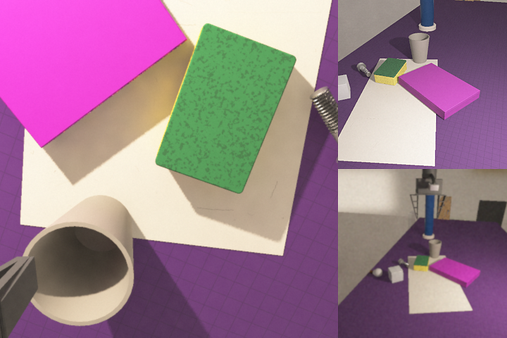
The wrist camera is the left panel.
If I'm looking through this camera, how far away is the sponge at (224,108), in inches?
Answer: 13.3in, roughly.
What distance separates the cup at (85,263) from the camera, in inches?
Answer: Roughly 15.0in from the viewpoint.
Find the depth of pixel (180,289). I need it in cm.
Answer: Roughly 41.4cm.
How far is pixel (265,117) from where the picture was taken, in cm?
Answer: Looks like 33.9cm.
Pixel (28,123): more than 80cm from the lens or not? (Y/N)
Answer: N.
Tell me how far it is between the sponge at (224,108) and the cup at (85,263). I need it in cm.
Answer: Somewhere around 16.5cm.
